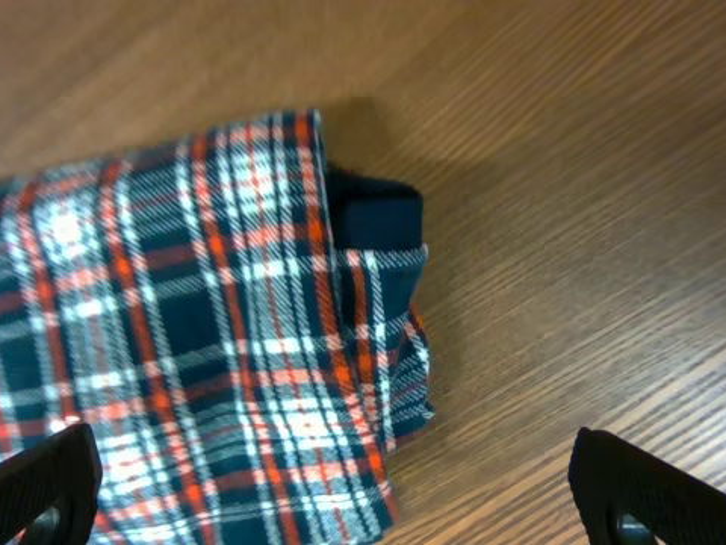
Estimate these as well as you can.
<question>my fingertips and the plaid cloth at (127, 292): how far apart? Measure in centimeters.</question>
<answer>12.4 cm</answer>
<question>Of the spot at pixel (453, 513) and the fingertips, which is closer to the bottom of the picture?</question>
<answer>the spot at pixel (453, 513)</answer>
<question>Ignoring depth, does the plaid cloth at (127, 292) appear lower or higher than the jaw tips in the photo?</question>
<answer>higher</answer>
